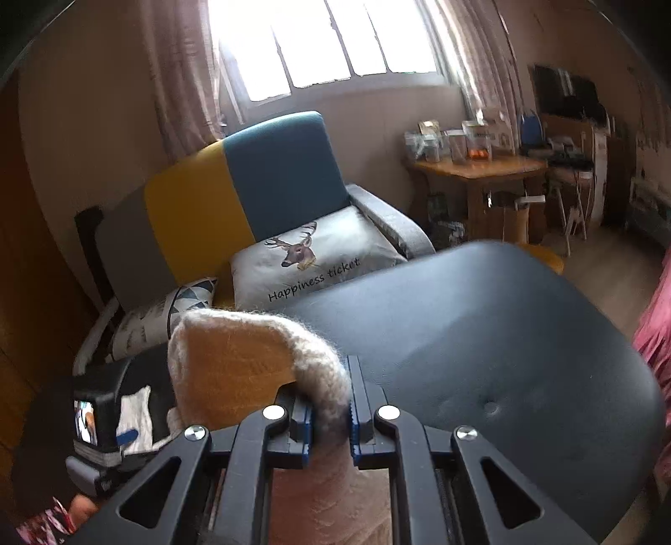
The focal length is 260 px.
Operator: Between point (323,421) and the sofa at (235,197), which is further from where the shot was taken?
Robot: the sofa at (235,197)
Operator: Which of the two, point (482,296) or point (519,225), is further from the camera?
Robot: point (519,225)
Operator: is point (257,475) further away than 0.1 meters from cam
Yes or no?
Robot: no
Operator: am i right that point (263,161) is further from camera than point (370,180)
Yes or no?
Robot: no
